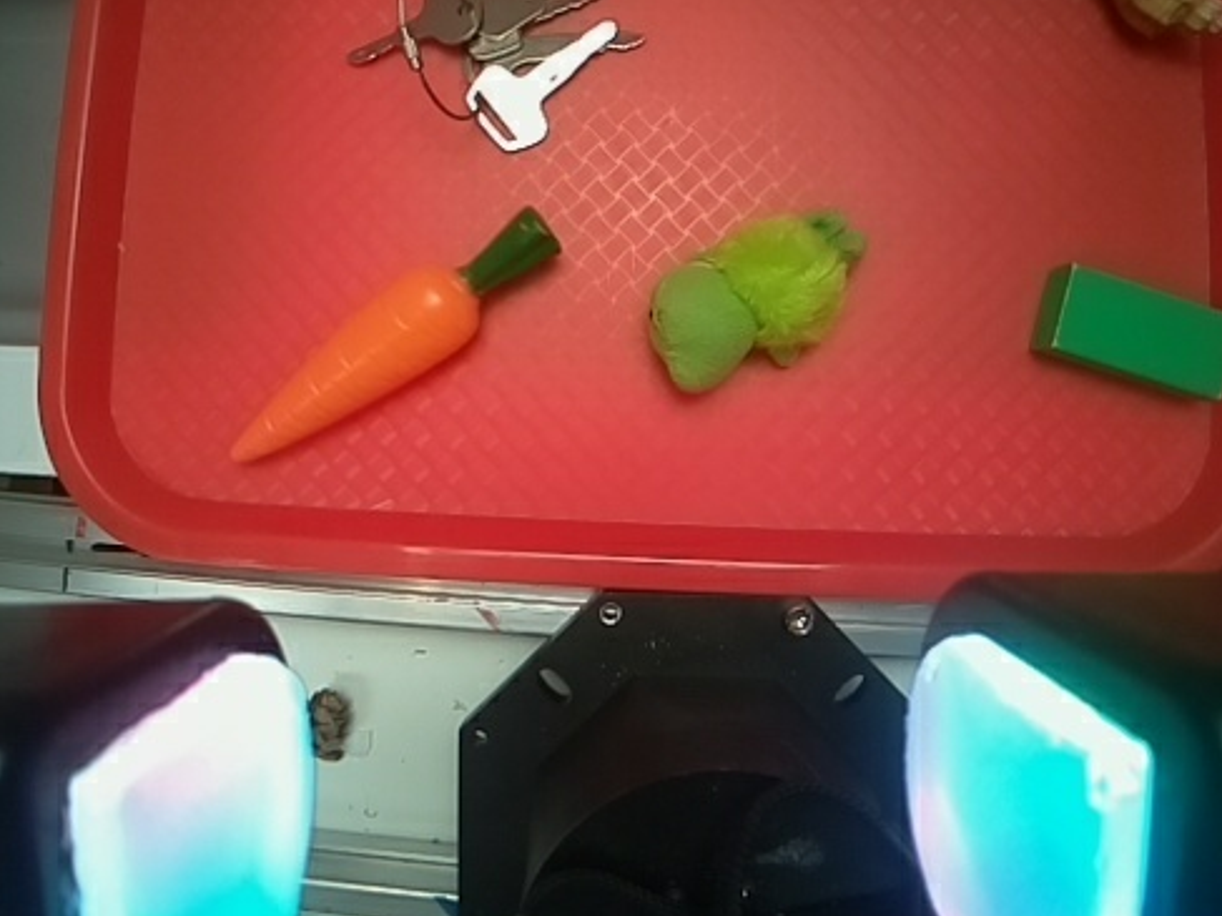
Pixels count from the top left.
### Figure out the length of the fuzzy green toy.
7.6 cm

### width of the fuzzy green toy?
4.2 cm

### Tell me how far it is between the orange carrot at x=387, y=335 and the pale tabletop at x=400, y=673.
11.2 cm

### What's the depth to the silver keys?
27.9 cm

